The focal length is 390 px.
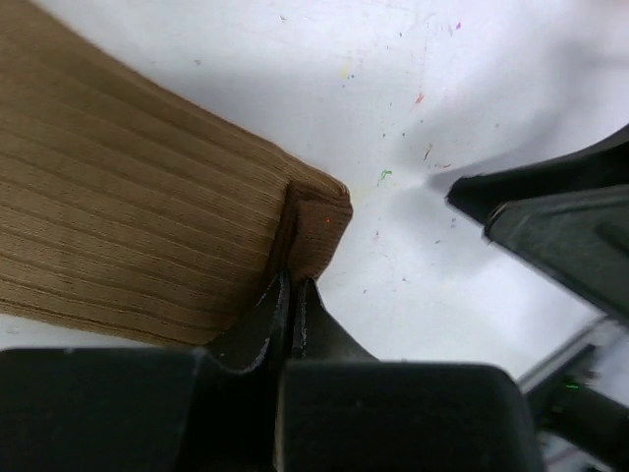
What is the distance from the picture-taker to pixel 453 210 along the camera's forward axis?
0.22 m

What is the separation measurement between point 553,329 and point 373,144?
1.053ft

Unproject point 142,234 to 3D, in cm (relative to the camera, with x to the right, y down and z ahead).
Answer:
(-5.4, -0.1, 12.2)

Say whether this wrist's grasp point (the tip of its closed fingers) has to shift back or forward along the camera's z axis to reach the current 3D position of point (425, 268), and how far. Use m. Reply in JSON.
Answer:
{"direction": "forward", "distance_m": 0.073}

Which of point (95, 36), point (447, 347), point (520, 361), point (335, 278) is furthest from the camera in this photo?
point (520, 361)

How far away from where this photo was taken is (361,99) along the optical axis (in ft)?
0.53

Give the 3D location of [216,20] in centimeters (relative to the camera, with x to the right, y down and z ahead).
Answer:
(-3.0, -6.9, 12.0)

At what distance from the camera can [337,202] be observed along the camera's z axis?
0.512ft

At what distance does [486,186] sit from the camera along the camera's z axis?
182 millimetres

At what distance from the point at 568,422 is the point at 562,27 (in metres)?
0.37

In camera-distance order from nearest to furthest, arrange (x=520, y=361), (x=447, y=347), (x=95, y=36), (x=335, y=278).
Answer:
(x=95, y=36), (x=335, y=278), (x=447, y=347), (x=520, y=361)

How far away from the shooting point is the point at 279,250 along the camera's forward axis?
149 mm

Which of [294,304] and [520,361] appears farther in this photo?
[520,361]

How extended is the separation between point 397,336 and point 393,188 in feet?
0.30

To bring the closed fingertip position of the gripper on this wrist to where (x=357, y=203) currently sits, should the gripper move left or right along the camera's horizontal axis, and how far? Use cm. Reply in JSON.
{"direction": "right", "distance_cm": 2.6}

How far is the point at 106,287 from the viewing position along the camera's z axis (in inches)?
4.75

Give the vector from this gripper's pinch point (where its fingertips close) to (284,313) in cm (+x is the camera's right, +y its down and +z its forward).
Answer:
(-0.2, 0.3, -4.2)

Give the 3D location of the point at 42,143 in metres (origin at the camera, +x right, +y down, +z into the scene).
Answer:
(-0.073, -0.026, 0.102)

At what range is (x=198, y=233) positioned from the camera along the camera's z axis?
0.433 ft

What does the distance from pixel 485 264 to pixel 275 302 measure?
7.76 inches

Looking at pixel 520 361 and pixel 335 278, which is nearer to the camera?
pixel 335 278

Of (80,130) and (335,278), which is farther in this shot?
(335,278)

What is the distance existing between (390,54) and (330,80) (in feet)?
0.11

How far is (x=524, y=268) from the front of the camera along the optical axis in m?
0.30

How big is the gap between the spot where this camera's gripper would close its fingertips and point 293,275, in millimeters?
6

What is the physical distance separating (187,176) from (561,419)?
450 millimetres

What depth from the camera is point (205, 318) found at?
144 millimetres
